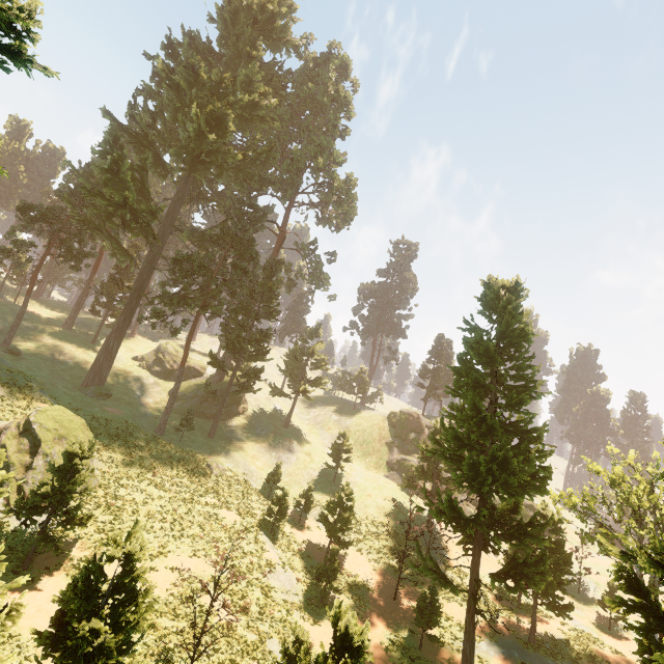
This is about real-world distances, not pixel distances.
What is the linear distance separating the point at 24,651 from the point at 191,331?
94.4ft

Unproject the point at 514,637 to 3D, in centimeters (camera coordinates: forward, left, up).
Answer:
(2252, -1235, -2072)

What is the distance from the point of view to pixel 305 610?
21.0 m

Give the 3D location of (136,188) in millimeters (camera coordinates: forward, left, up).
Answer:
(37781, 22256, 16352)

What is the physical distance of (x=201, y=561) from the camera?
2064cm

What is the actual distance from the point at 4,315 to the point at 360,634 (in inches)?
2136

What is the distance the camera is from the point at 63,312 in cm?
5819

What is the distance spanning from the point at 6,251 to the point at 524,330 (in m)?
50.3

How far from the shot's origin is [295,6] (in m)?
48.5

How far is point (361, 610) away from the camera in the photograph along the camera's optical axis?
22531 millimetres

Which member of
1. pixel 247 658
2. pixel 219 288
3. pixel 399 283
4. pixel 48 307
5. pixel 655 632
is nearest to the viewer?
pixel 655 632

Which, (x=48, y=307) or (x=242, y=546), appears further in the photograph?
(x=48, y=307)

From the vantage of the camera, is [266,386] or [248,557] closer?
[248,557]

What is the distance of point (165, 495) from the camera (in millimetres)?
25594

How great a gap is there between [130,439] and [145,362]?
21.6 m

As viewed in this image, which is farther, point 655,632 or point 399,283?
point 399,283

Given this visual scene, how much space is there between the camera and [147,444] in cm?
3181

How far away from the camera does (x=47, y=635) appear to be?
9328 millimetres

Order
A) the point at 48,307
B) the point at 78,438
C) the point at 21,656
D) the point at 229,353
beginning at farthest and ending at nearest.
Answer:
the point at 48,307 → the point at 229,353 → the point at 78,438 → the point at 21,656

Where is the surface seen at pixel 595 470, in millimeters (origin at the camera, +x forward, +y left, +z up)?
(22625, -17923, -9439)

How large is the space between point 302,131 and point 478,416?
151 ft

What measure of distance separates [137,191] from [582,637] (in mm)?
58408

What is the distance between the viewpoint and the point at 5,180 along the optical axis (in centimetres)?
6178
